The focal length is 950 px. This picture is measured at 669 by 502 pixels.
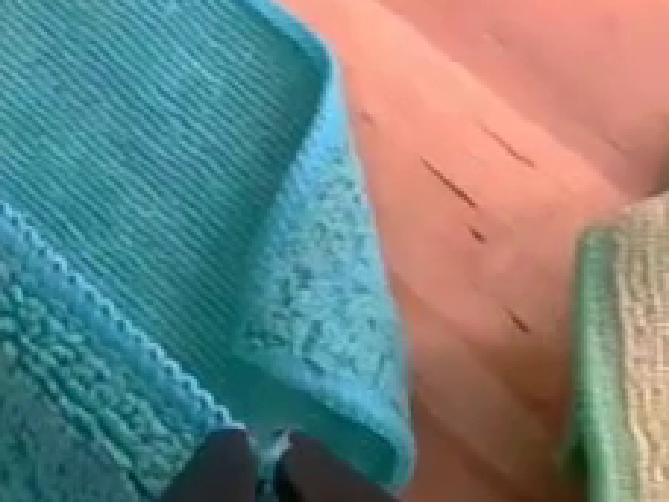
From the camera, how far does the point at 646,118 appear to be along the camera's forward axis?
0.20 m

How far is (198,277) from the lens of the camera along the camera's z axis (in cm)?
18.4

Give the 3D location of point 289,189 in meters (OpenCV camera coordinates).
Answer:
(-0.009, -0.012, 0.187)

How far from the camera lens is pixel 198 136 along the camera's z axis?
0.19 meters

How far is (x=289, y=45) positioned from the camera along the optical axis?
19.6 centimetres

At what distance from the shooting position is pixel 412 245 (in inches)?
7.79

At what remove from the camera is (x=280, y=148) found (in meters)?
0.19

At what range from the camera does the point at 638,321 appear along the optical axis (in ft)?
0.52

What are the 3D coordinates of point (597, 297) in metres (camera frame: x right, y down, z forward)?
(0.041, 0.008, 0.159)

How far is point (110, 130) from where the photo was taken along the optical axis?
18.8cm

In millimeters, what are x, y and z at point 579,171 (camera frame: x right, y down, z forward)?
(48, -15, 202)

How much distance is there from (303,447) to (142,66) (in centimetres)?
11.4

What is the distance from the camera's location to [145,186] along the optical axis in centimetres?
18.7

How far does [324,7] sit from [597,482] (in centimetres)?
10.9
